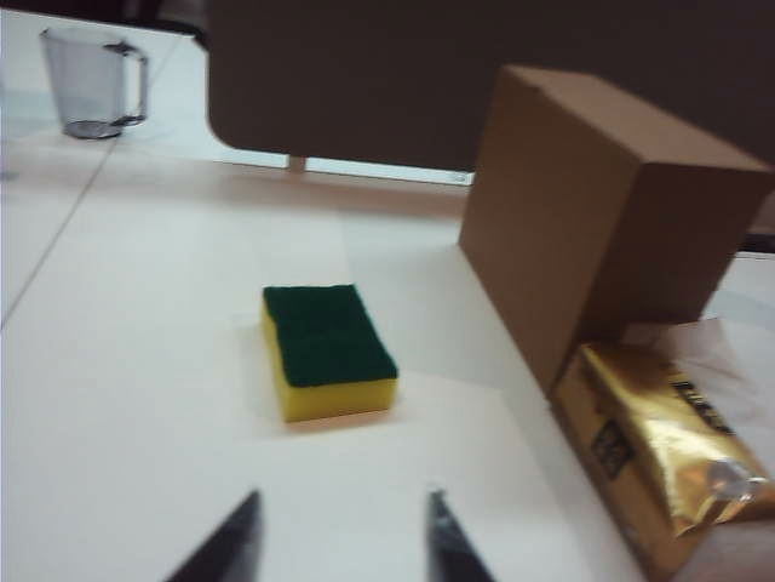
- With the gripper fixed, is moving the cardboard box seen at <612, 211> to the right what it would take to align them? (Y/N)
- N
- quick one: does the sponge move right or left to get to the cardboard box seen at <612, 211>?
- right
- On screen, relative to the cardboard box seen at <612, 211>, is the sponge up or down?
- down
